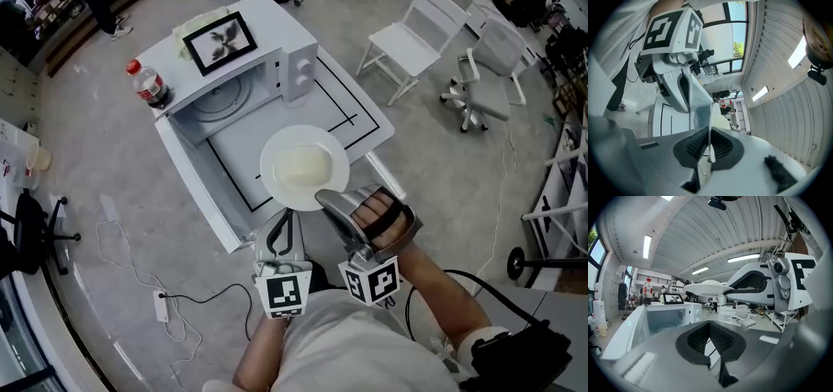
What depth would a depth sensor at the camera report for the microwave at x=697, y=117?
(a) 0.59 m
(b) 1.28 m
a
What depth would a depth sensor at the camera report for the point at x=722, y=79?
(a) 0.93 m
(b) 1.74 m
(c) 3.25 m
c
What depth would a depth sensor at the camera report for the point at x=746, y=133?
(a) 5.18 m
(b) 1.40 m
(c) 2.70 m
c
What depth would a depth sensor at the camera report for the point at x=756, y=94?
(a) 2.47 m
(b) 4.10 m
a
